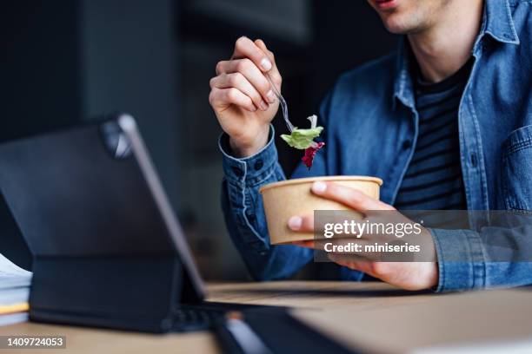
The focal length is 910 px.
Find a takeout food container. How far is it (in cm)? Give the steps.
Pixel: (305, 202)
Edges: (266, 216), (378, 178)
Size in the image = sqrt((378 - 266)**2 + (216 - 178)**2) = 118 px
True size ~ 13.4 cm
Depth = focal length * true size / size in the image = 910 * 13.4 / 118 = 103.3 cm
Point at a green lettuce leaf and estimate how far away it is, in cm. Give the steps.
Pixel: (302, 137)
Edges: (286, 141), (322, 129)
Size in the image = sqrt((322 - 286)**2 + (141 - 129)**2) = 38 px
True size ~ 4.9 cm
Depth = focal length * true size / size in the image = 910 * 4.9 / 38 = 117.3 cm
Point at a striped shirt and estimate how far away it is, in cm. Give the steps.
Pixel: (436, 148)
Edges: (428, 209), (445, 79)
Size in the image = sqrt((445 - 428)**2 + (209 - 79)**2) = 131 px
True size ~ 20.8 cm
Depth = focal length * true size / size in the image = 910 * 20.8 / 131 = 144.5 cm
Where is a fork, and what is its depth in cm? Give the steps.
Pixel: (282, 103)
Edges: (268, 73), (292, 131)
Size in the image = sqrt((292 - 268)**2 + (131 - 73)**2) = 63 px
True size ~ 8.8 cm
Depth = focal length * true size / size in the image = 910 * 8.8 / 63 = 127.1 cm
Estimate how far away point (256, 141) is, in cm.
131.4
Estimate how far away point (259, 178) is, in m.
1.317
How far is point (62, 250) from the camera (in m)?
0.966
